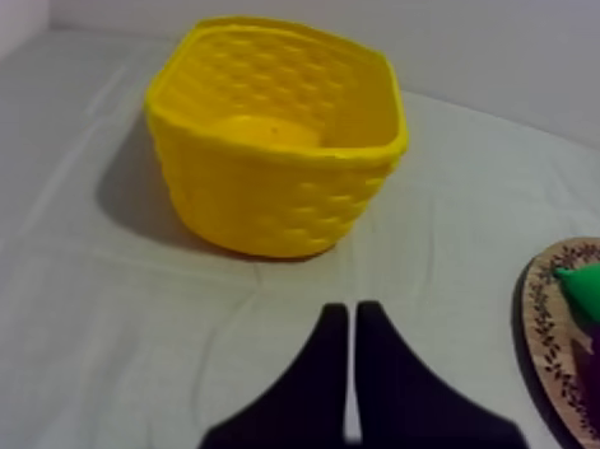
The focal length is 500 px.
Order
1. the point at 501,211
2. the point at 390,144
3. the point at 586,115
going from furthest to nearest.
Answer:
the point at 586,115 > the point at 501,211 > the point at 390,144

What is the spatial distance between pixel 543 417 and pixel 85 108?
0.542m

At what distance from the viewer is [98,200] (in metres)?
0.409

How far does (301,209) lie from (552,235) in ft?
1.050

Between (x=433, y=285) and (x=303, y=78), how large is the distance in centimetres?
25.6

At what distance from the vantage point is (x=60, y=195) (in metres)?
0.403

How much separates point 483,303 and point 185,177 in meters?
0.266

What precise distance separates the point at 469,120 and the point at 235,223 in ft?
1.480

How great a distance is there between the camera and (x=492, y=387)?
13.09 inches

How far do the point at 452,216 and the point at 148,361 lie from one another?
333mm

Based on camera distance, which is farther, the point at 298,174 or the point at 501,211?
the point at 501,211

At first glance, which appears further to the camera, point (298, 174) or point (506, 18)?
point (506, 18)

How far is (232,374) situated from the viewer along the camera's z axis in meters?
0.309

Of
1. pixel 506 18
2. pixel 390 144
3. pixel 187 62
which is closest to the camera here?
pixel 390 144

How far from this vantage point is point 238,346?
327mm

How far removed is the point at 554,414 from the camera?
31.8 centimetres

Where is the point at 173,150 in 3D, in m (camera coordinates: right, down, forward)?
(-0.086, -0.050, 0.325)

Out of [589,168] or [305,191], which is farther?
[589,168]

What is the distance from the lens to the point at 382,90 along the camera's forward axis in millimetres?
431

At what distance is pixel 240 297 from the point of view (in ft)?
1.187

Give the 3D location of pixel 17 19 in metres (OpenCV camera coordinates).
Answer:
(-0.403, -0.286, 0.566)

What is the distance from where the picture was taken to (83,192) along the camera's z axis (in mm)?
412

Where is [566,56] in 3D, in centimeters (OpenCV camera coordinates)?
(39.1, -25.5, 62.5)
